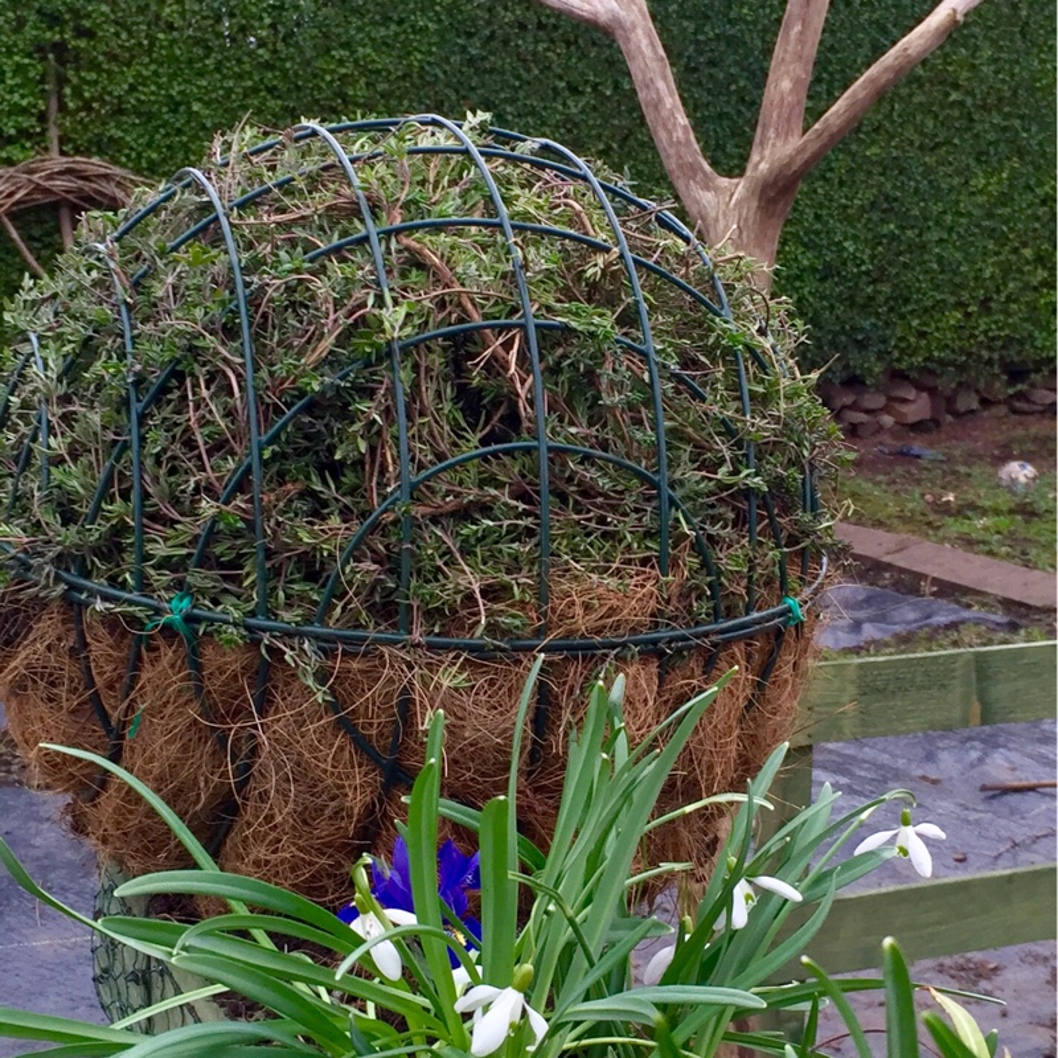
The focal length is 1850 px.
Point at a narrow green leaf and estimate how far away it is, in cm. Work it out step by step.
Pixel: (429, 872)
Endpoints: (434, 713), (458, 1038)
Span in the image = √((458 - 434)² + (1038 - 713)²) = 326 px
Physical span ≈ 11.7 cm
Distance from the camera = focal length · physical span / span in the image = 1850 · 11.7 / 326 = 66.4 cm
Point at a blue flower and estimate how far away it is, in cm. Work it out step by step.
Pixel: (448, 889)
Endpoints: (372, 881), (479, 889)
Span in the image = √((479 - 372)² + (889 - 881)²) = 107 px
Physical span ≈ 4.2 cm
Distance from the camera = focal length · physical span / span in the image = 1850 · 4.2 / 107 = 72.6 cm
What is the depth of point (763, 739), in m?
0.807
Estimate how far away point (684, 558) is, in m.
0.738
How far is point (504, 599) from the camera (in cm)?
71.3
